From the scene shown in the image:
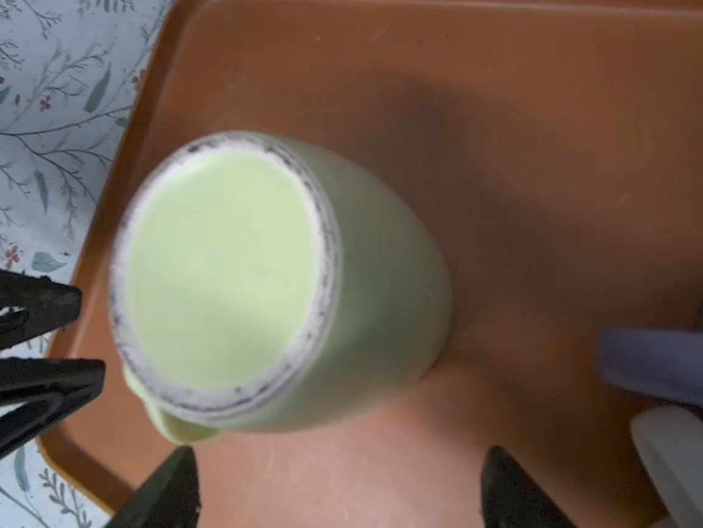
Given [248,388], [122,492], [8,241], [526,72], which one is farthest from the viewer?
[8,241]

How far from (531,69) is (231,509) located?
0.729 feet

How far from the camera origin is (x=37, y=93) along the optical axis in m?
0.28

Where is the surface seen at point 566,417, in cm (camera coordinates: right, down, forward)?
(7.7, 5.1, 15.2)

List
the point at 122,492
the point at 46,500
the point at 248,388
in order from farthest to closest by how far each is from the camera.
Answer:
1. the point at 46,500
2. the point at 122,492
3. the point at 248,388

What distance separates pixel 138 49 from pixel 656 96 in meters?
0.28

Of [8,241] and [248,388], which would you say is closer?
[248,388]

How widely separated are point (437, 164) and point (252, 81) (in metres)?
0.11

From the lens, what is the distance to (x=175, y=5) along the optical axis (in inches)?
9.12

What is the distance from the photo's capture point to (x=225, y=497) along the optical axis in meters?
0.19

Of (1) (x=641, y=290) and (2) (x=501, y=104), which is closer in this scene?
(1) (x=641, y=290)

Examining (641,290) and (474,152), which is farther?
(474,152)

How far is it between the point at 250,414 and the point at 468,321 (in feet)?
0.36

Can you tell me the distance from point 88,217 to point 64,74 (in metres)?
0.11

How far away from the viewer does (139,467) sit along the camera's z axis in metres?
0.21

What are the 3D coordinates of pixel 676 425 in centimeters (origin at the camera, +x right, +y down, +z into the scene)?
(8.5, 3.9, 11.2)

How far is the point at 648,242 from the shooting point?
15.1 centimetres

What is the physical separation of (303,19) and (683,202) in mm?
189

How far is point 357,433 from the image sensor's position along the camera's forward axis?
0.17 meters

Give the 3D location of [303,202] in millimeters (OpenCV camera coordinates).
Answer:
(-10, -12, 82)

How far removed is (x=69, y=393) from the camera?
0.421ft

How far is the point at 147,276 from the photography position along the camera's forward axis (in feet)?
0.31

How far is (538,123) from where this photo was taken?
0.550 feet
